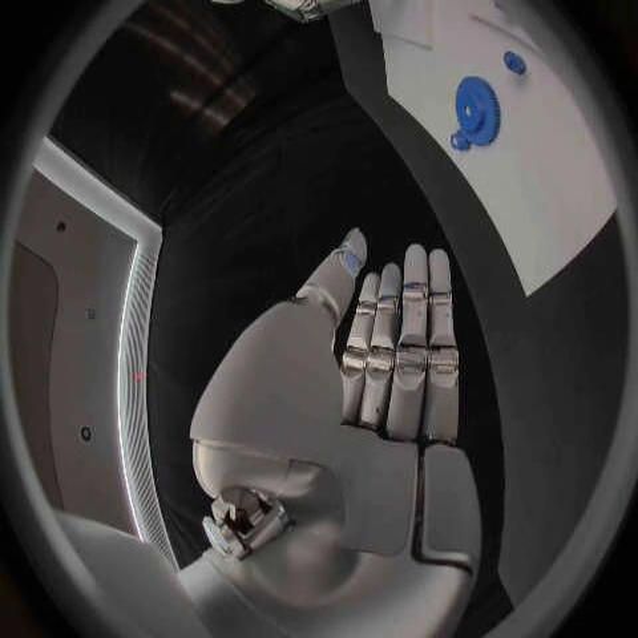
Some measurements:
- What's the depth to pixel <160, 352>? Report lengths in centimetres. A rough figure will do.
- About 112 centimeters.
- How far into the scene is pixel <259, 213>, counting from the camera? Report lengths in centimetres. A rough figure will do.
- About 97 centimeters.
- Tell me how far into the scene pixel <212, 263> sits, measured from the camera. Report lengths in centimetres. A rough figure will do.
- About 104 centimeters.
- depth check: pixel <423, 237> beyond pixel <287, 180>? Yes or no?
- No.
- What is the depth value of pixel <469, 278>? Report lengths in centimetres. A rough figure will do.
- About 26 centimeters.
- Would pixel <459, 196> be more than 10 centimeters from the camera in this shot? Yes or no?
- Yes.
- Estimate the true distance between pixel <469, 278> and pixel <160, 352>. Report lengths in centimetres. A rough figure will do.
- About 183 centimeters.
